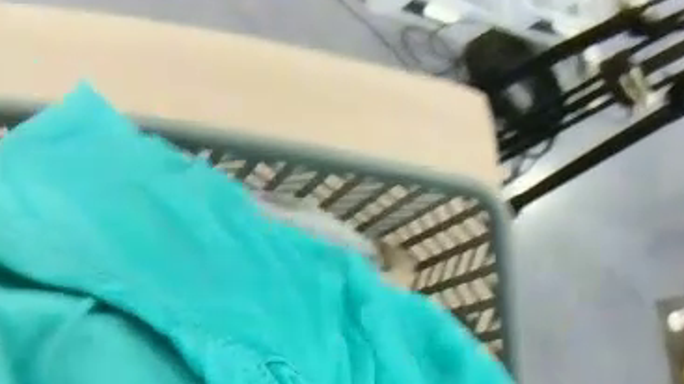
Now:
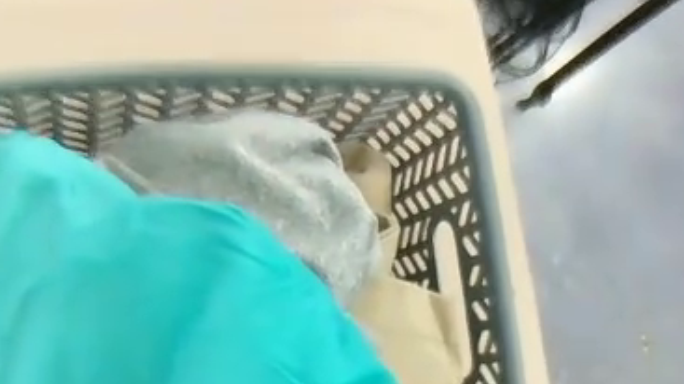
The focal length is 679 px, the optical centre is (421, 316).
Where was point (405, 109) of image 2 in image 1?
[433, 209]
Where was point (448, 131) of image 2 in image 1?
[475, 236]
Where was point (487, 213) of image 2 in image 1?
[509, 322]
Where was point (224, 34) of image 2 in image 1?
[251, 109]
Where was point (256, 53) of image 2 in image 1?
[280, 133]
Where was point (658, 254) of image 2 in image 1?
[610, 377]
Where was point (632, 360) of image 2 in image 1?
out of view
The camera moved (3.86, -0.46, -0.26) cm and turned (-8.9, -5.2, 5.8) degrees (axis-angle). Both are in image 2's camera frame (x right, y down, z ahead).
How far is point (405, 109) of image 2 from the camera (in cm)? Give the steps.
Match in image 1: (433, 209)
Lens distortion: too large to triangulate
Depth by eye ~ 34.7 cm
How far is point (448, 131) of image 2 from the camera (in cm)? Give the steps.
Match in image 1: (475, 236)
Lens distortion: small
With the camera's turn undone = (475, 236) rotated by (8.9, 5.2, -5.8) degrees = (526, 116)
Disparity in x = 526 - 448 = 78 px
Pixels from centre = 526 - 421 = 105 px
Depth = (focal length * move right - pixels from centre * move ahead) / disparity = (679 * 3.86 - 105 * (-0.26)) / 78 = (2620.94 - (-27.3)) / 78 = 2648.24 / 78 = 34.0 cm
